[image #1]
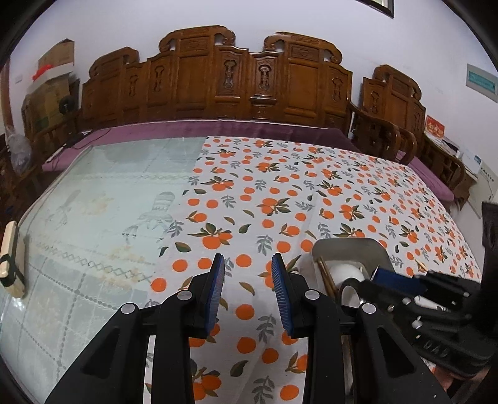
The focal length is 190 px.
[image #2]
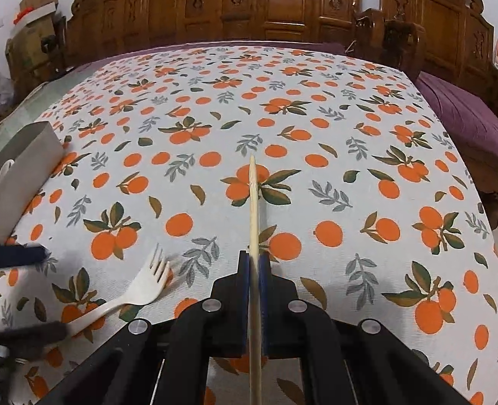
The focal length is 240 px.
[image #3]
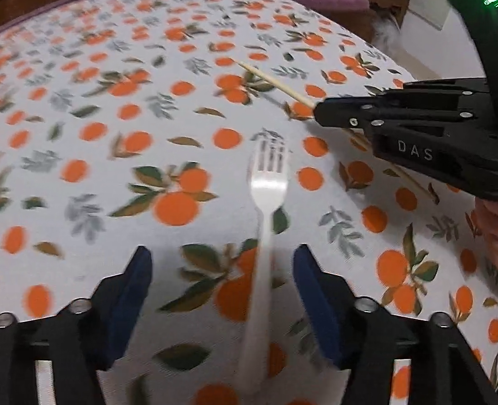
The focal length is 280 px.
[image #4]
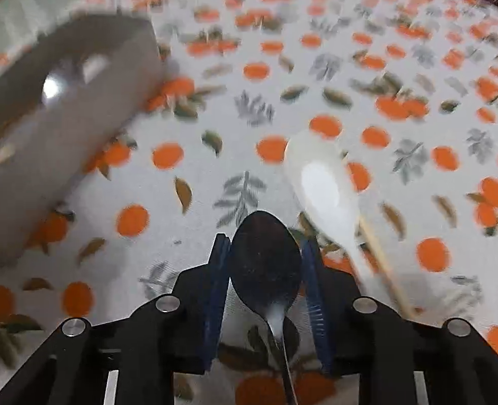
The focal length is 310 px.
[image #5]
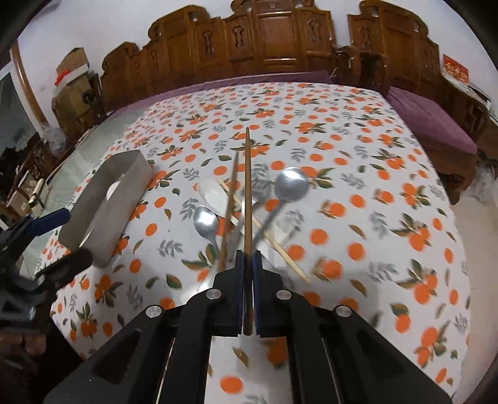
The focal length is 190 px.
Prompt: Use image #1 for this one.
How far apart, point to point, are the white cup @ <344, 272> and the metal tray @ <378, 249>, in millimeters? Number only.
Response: 64

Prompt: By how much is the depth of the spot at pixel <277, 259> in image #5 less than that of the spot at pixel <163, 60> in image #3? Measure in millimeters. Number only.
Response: 68

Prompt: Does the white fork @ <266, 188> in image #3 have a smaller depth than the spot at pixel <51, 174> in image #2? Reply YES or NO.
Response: YES

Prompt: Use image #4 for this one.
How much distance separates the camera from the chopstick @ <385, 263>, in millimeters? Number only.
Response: 151

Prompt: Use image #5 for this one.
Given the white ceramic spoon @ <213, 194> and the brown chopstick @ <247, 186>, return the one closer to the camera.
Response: brown chopstick

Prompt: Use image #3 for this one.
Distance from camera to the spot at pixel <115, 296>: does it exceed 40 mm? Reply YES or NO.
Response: YES

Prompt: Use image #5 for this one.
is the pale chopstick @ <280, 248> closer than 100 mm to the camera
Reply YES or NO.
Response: NO

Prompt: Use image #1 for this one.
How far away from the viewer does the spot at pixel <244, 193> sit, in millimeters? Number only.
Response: 369

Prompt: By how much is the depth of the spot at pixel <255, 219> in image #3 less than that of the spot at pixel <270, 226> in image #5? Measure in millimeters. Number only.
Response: 39

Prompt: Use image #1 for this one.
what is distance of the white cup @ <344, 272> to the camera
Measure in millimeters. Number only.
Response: 225

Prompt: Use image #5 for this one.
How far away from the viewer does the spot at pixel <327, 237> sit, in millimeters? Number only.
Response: 196

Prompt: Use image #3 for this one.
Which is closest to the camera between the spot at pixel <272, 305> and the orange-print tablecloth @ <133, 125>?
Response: spot at pixel <272, 305>

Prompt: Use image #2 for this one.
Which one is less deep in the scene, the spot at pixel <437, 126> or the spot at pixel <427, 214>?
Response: spot at pixel <427, 214>

